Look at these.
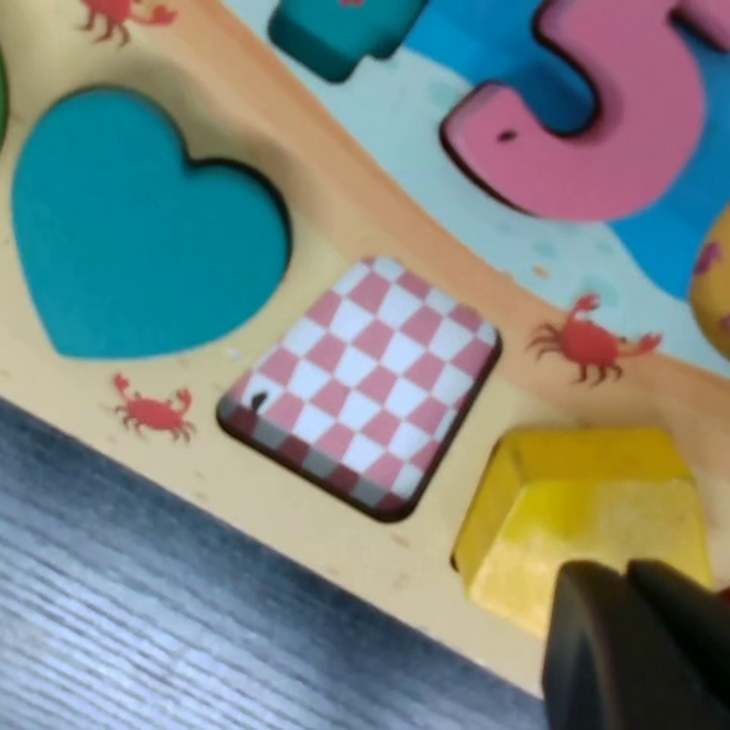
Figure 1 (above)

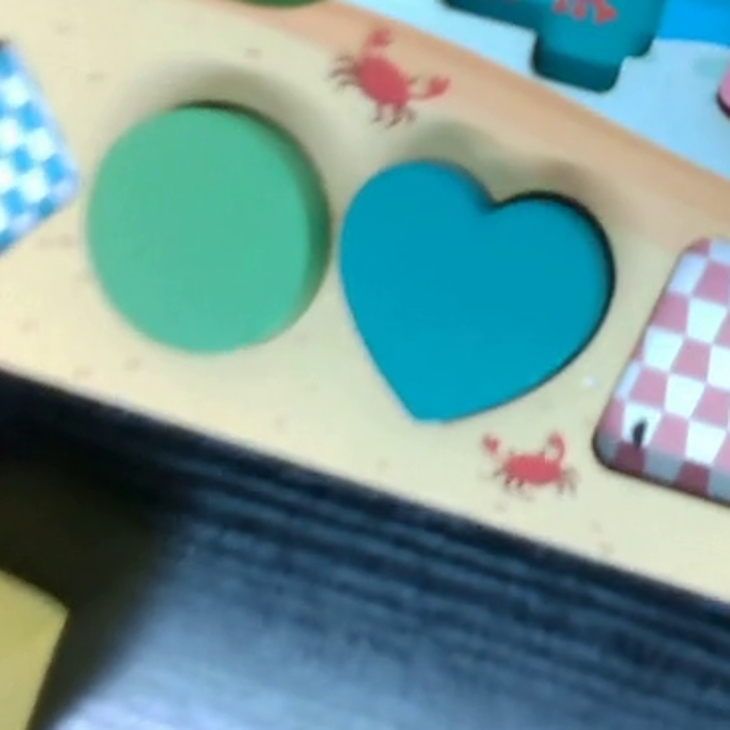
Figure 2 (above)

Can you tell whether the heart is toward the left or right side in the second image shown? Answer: Right.
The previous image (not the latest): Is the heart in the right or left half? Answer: Left.
